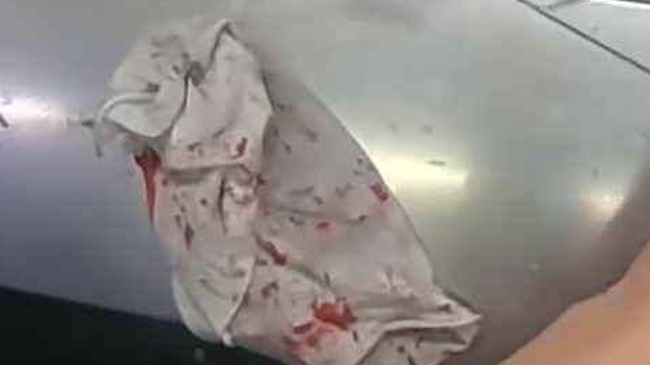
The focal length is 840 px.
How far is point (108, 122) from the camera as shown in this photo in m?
0.466

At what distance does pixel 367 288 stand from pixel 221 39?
0.157 m

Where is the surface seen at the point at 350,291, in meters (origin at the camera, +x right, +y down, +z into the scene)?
(0.014, 0.058, 0.458)

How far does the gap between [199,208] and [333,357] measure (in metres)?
0.114

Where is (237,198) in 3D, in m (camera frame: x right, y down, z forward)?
(-0.046, 0.008, 0.449)

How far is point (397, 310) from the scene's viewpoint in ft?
1.501

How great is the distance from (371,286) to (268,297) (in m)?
0.061

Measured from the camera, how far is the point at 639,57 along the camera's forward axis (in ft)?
1.427

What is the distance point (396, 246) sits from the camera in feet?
1.500

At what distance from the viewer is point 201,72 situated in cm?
45.7

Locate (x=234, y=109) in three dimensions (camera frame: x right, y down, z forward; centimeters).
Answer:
(-4.7, -3.8, 43.9)

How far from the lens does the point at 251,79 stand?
446 mm

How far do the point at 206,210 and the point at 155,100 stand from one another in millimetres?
67

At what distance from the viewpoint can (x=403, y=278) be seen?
0.452m

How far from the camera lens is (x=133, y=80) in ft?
1.580

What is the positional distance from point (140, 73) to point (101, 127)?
0.130 ft

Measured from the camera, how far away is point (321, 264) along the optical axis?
457mm

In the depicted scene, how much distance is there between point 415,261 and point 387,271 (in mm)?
17
